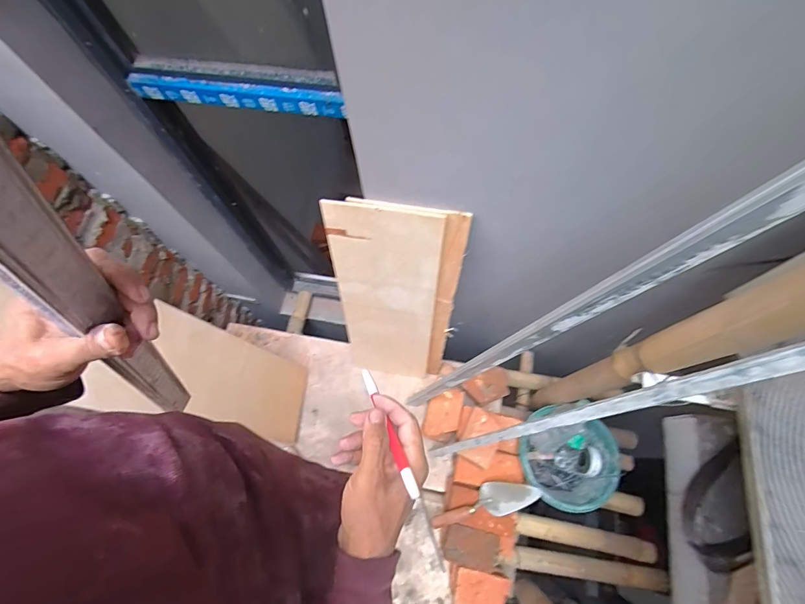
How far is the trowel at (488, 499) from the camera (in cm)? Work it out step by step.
Edges: (434, 517), (540, 498)
True size ≈ 30.0 cm
Apparent size = √((540 − 434)² + (517 − 498)²) = 108 px
Focal length ≈ 380 px
Depth = focal length × true size ÷ apparent size = 380 × 30.0 ÷ 108 = 105.6 cm
